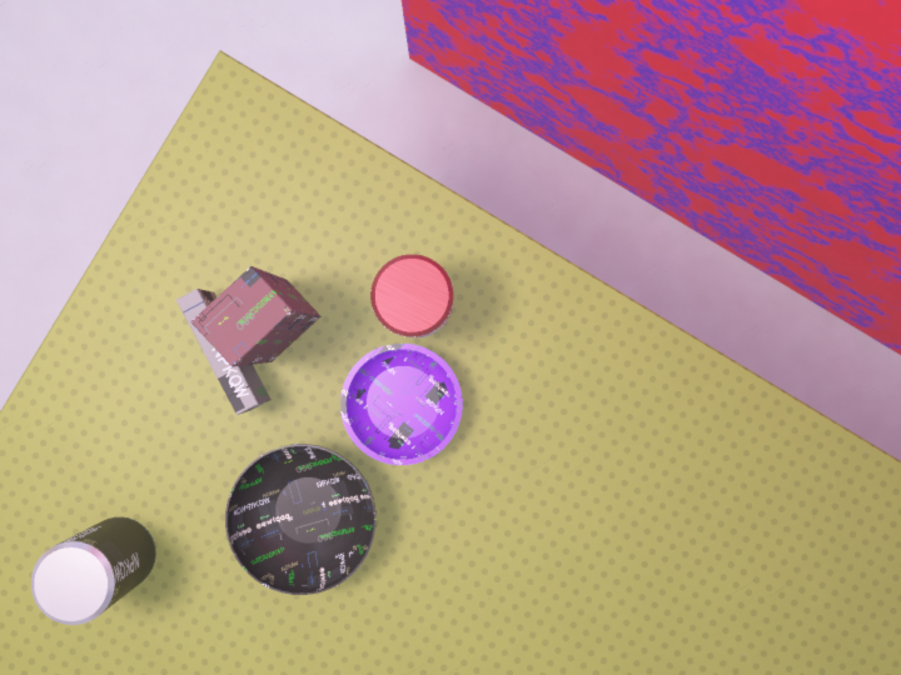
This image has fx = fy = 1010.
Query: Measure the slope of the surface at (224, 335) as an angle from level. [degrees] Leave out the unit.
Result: 0
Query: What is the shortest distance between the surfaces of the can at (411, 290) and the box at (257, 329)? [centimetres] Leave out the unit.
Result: 5.5
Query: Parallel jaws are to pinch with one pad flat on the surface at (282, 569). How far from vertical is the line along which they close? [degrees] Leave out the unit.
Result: 52
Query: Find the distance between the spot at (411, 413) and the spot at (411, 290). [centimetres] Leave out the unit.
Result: 15.7
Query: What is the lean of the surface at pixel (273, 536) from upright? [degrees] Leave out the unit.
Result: 55
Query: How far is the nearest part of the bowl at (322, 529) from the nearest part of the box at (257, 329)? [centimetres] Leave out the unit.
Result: 7.3
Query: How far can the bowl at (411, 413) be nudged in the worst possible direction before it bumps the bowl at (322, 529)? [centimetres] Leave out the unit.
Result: 1.4
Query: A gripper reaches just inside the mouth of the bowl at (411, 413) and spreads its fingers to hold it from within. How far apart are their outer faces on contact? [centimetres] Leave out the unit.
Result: 9.7
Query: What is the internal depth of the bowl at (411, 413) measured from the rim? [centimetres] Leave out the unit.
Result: 2.9
